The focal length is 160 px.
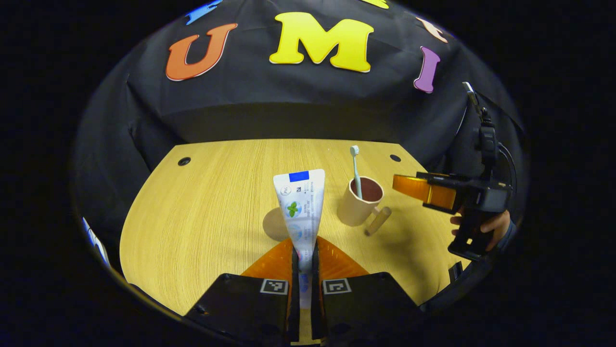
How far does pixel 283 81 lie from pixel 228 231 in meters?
0.500

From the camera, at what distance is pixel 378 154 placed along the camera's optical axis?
58.1 centimetres

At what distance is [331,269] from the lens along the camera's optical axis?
8.7 centimetres

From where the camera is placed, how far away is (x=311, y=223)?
0.109m

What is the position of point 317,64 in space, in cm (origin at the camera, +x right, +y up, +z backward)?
(3.3, 39.7, -35.7)

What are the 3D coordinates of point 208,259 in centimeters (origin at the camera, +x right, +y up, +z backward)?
(-18.6, -17.7, -20.7)

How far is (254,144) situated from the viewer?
54.1 cm

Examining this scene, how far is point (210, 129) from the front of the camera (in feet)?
1.580

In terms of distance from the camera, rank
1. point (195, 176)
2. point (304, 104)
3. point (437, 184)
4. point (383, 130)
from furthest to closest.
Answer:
point (383, 130) → point (304, 104) → point (195, 176) → point (437, 184)

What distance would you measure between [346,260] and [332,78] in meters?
0.533

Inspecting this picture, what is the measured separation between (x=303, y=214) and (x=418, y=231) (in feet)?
1.213

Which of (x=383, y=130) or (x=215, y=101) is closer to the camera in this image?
(x=215, y=101)

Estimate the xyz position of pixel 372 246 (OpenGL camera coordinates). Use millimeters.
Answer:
(137, -163, -270)

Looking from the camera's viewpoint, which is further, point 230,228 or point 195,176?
point 195,176

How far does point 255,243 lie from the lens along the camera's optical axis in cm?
25.5

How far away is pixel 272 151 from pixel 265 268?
0.473 metres

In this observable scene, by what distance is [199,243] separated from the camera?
0.228 m

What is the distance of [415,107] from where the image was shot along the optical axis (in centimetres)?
51.7

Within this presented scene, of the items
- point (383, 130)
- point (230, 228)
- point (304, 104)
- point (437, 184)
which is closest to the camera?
point (437, 184)

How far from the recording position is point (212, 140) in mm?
526

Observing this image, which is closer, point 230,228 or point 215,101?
point 230,228

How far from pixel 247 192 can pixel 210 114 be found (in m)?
0.364

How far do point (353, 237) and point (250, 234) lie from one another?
0.207m
